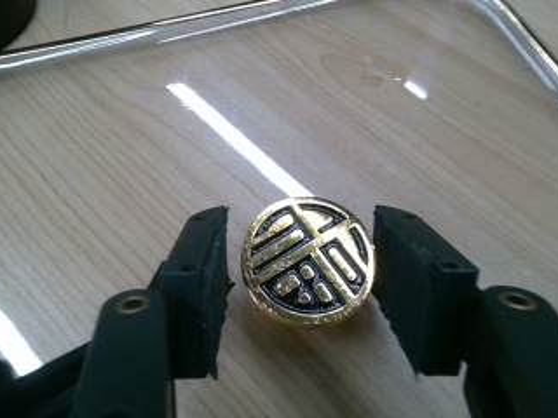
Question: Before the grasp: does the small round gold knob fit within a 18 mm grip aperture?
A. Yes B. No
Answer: B. No

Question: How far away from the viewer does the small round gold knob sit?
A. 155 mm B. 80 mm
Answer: B. 80 mm

